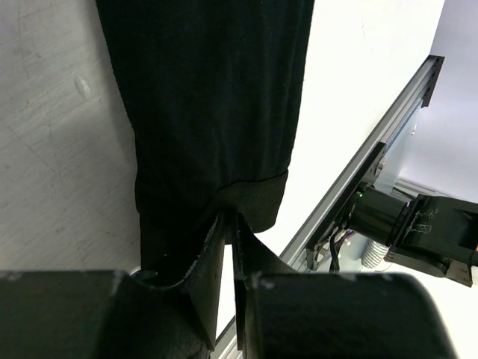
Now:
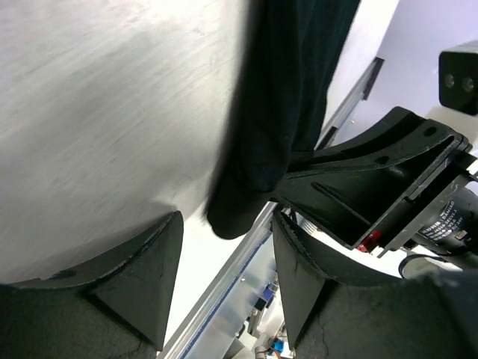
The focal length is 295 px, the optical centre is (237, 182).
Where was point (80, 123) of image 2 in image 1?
out of view
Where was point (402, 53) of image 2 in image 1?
[466, 45]
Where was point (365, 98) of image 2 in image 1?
[426, 104]
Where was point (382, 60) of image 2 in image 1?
[442, 58]
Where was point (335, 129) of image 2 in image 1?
[384, 145]
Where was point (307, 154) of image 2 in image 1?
moved
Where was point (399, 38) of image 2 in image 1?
[461, 28]
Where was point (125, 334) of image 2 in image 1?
on the gripper
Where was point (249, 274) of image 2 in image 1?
hidden
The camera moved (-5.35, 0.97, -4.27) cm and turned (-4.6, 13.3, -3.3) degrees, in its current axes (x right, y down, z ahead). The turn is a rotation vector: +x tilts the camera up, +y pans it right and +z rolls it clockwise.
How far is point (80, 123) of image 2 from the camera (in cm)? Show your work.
In image 1: out of view, so can't triangulate
Estimated depth ≈ 7.8 cm
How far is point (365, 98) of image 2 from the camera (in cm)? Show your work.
In image 1: (426, 104)
Lens distortion: small
Without the rotation = (426, 104) rotated by (4.6, -13.3, 3.3) degrees = (348, 96)
Disparity in x = 348 - 365 = -17 px
Pixels from centre = 348 - 237 = 111 px
Depth = (focal length × move right - pixels from centre × move ahead) / disparity = (295 × (-5.35) - 111 × (-4.27)) / (-17) = (-1578.25 - (-473.97)) / (-17) = -1104.28 / (-17) = 65.0 cm
